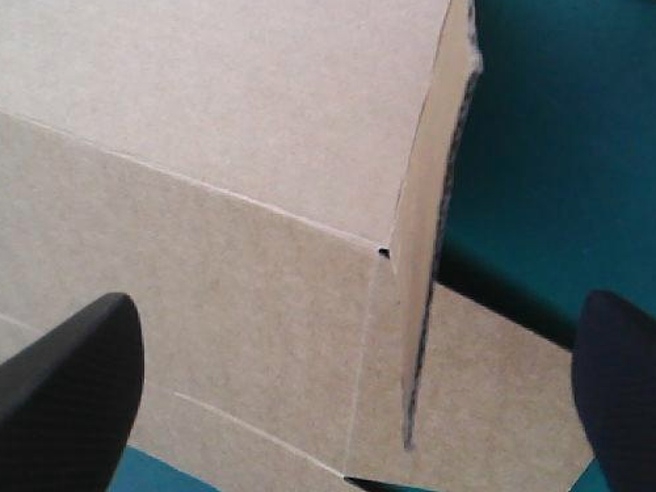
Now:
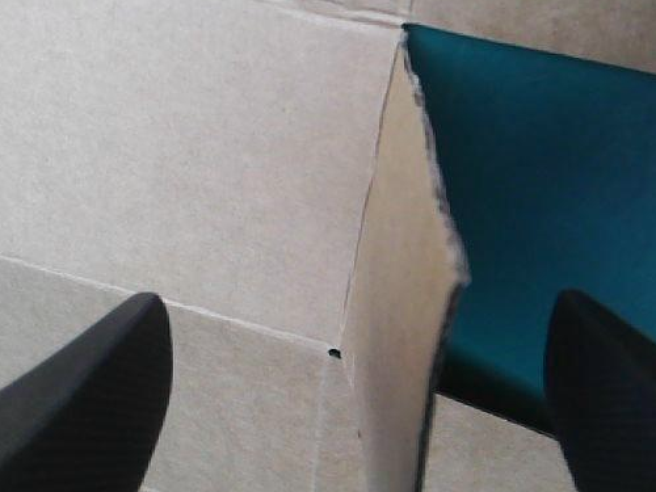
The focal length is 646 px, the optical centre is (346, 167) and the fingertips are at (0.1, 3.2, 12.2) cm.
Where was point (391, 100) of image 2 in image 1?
[449, 16]
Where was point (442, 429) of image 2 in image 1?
[475, 340]
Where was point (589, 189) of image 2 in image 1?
[619, 110]
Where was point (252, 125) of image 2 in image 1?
[332, 40]
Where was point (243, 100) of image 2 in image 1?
[326, 18]
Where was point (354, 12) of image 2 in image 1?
out of view
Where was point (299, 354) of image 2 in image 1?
[353, 254]
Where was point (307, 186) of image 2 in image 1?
[373, 97]
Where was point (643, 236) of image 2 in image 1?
out of view
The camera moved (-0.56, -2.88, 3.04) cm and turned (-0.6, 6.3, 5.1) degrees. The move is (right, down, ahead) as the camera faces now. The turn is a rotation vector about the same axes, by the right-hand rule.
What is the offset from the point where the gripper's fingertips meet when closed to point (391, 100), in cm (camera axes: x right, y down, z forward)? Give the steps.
In image 1: (449, 16)
Lens distortion: small
With the camera's turn undone = (449, 16) rotated by (0.6, -6.3, -5.1) degrees = (363, 5)
Shift in y = 5 − 100 = -95 px
Pixels from centre = 5 − 167 = -162 px
Depth = (focal length × move down − pixels from centre × move ahead) ÷ shift = (646 × (-2.88) − (-162) × 3.04) ÷ (-95) = (-1860.48 − (-492.48)) ÷ (-95) = -1368 ÷ (-95) = 14.4 cm
Right of the camera = (x − centre x) × depth ÷ focal length = (391 − 346) × 14.4 ÷ 646 = 1.0 cm
Down from the camera = (y − centre y) × depth ÷ focal length = (100 − 167) × 14.4 ÷ 646 = -1.5 cm
From the fingertips = (right, down, depth) − fingertips = (1.0, -1.5, 14.4) − (0.1, 3.2, 12.2) = (0.9, -4.7, 2.2) cm
Between the fingers? no
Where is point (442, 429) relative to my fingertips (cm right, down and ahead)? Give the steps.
In image 1: (475, 340)
Lens distortion: small
With the camera's turn undone = (475, 340) rotated by (0.6, -6.3, -5.1) degrees = (416, 321)
Shift in y = 321 − 429 = -108 px
Pixels from centre = 321 − 167 = 154 px
Depth = (focal length × move down − pixels from centre × move ahead) ÷ shift = (646 × (-2.88) − 154 × 3.04) ÷ (-108) = (-1860.48 − 468.16) ÷ (-108) = -2328.64 ÷ (-108) = 21.6 cm
Right of the camera = (x − centre x) × depth ÷ focal length = (442 − 346) × 21.6 ÷ 646 = 3.2 cm
Down from the camera = (y − centre y) × depth ÷ focal length = (429 − 167) × 21.6 ÷ 646 = 8.8 cm
From the fingertips = (right, down, depth) − fingertips = (3.2, 8.8, 21.6) − (0.1, 3.2, 12.2) = (3.1, 5.6, 9.4) cm
Between the fingers? no
